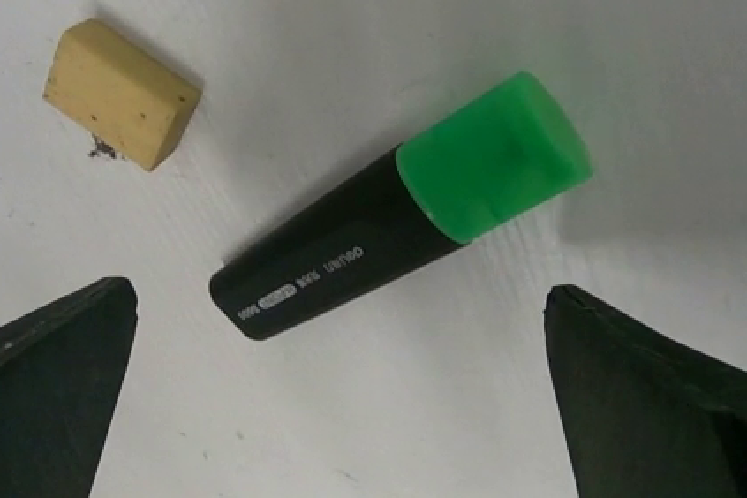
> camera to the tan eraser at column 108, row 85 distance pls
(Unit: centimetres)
16.1
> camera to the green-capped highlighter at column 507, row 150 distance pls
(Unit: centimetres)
13.6
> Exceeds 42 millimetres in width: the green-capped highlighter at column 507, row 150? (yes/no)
No.
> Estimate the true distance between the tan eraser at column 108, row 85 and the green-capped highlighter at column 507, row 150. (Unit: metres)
0.093
